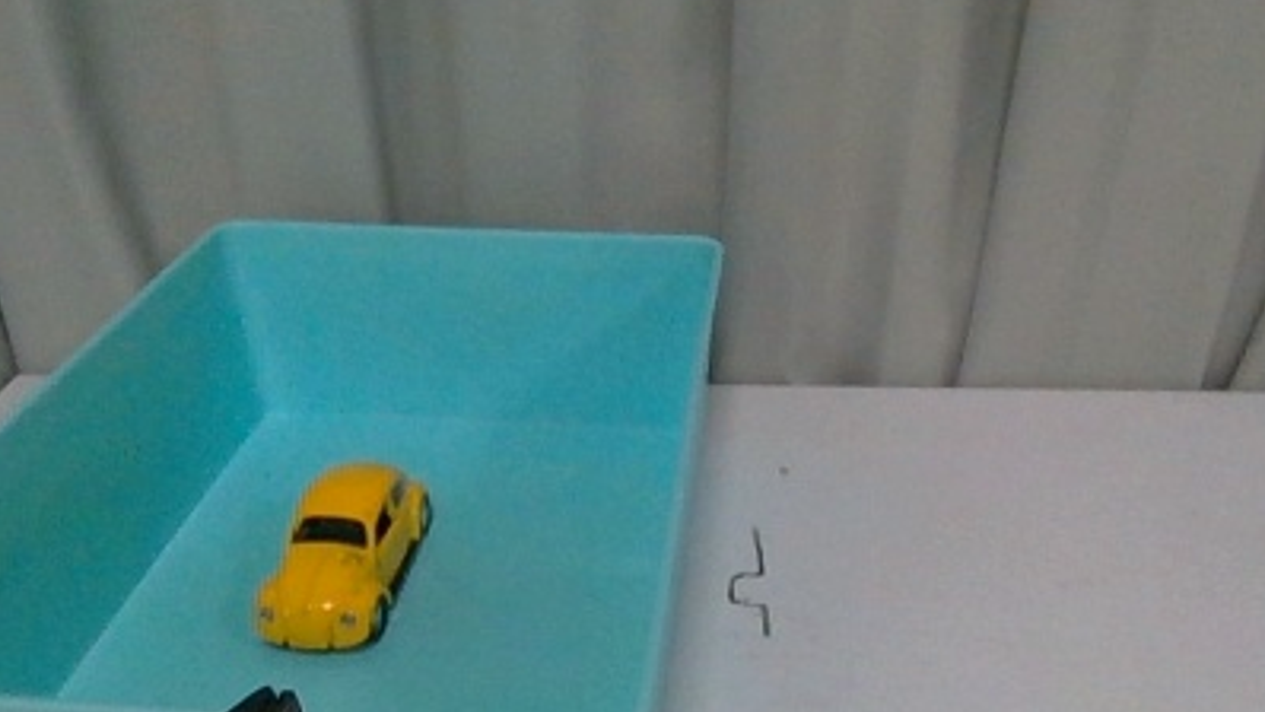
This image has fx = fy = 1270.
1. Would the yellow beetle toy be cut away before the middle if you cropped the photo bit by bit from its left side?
yes
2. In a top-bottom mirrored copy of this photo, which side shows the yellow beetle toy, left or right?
left
